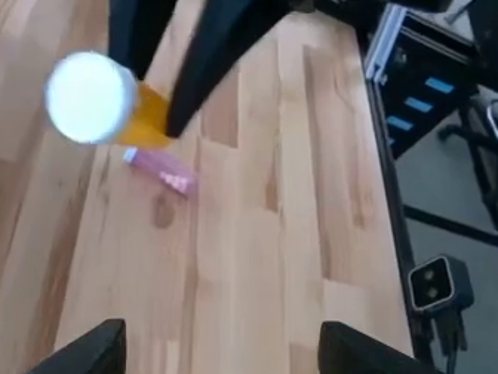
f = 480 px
Query: If you stood in front of the camera facing into its lens, which hand would be on the side of the white cap at (91, 85): left or right?
Result: Right
Query: Which of the gripper's sides, right or left, faces the pink bottle at (153, 161) from the wrist camera's view?
Result: Left
Query: Applying a synthetic depth-of-field filter focused right near the lens, which would lose more detail, the pink bottle at (153, 161) or the white cap at (91, 85)?
Result: The pink bottle
